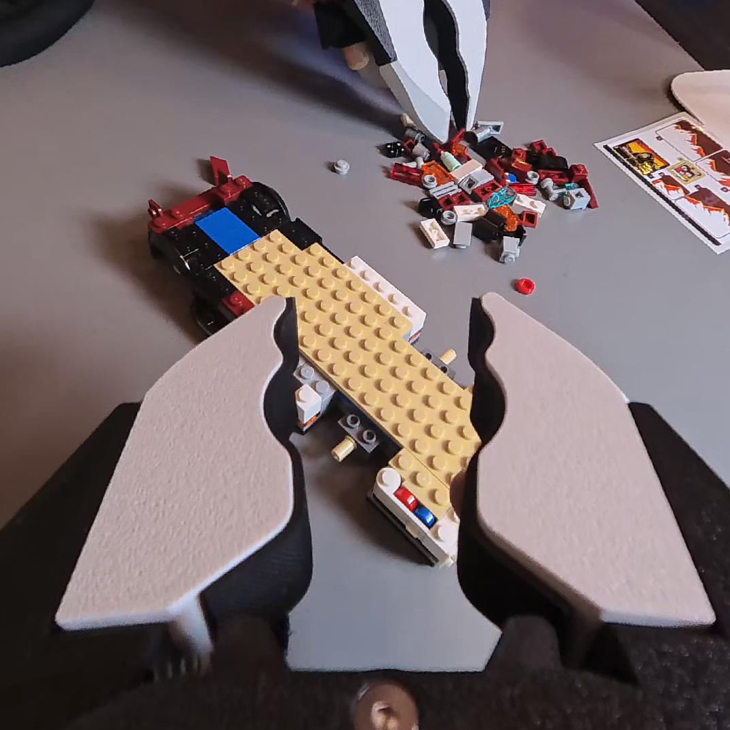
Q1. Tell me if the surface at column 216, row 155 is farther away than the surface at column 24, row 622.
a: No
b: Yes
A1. b: Yes

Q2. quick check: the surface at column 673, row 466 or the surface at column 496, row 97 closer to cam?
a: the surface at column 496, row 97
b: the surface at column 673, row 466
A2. b: the surface at column 673, row 466

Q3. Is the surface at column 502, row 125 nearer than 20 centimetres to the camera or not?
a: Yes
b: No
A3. b: No

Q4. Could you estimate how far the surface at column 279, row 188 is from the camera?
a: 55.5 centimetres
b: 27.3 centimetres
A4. b: 27.3 centimetres

